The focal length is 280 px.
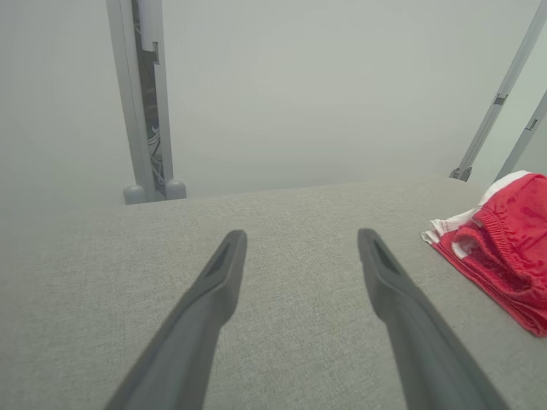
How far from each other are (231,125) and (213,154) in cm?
7.5

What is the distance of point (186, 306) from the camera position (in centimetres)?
7.5

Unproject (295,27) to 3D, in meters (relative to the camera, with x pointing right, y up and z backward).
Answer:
(0.041, 0.340, -0.528)

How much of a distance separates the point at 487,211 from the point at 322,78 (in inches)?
17.66

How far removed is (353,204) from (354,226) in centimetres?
6.0

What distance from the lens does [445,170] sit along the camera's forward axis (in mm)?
946

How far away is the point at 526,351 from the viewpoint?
0.666 feet

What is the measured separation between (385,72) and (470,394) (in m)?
0.728

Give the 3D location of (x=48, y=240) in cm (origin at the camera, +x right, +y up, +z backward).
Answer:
(-20.4, -3.2, -27.5)

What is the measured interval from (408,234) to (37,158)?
598 mm

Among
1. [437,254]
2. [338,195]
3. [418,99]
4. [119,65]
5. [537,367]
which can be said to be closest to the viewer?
[537,367]

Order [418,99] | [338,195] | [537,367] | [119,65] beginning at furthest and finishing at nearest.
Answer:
[418,99]
[119,65]
[338,195]
[537,367]

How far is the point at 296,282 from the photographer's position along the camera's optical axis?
244 millimetres

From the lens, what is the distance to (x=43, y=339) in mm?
188

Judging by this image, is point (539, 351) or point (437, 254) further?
point (437, 254)

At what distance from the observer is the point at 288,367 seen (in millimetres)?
183

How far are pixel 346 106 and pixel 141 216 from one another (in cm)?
53.0

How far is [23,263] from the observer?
246 millimetres

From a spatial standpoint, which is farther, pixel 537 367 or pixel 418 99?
pixel 418 99

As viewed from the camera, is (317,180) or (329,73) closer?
(329,73)

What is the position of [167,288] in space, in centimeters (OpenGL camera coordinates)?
(-8.1, -6.5, -22.9)

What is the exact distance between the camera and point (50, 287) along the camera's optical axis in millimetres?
224

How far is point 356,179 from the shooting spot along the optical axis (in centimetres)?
81.8
